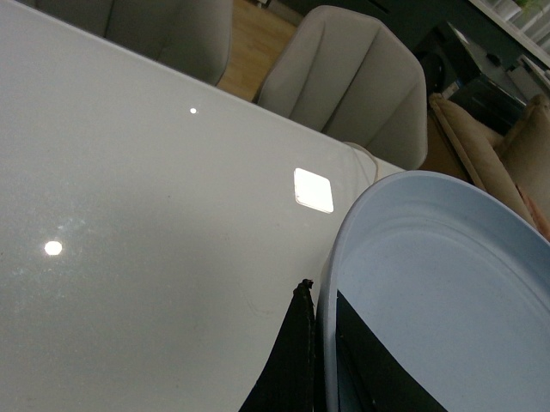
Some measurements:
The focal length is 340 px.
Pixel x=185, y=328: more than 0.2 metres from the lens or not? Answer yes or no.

yes

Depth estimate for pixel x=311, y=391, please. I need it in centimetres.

6.2 centimetres

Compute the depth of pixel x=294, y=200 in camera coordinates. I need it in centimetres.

55.0 centimetres

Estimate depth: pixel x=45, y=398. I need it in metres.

0.267 metres

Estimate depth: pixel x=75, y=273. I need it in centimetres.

32.6 centimetres

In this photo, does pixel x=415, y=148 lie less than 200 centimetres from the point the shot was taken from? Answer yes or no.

yes

